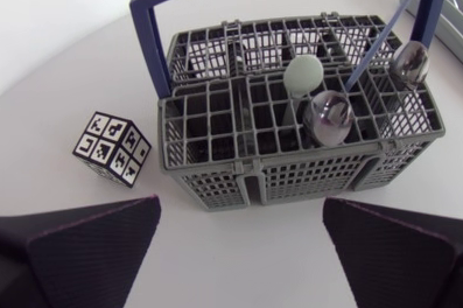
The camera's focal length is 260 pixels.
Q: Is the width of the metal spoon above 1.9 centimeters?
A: yes
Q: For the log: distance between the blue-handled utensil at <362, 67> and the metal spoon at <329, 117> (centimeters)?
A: 6.3 centimeters
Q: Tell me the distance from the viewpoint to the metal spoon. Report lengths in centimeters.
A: 15.0 centimeters
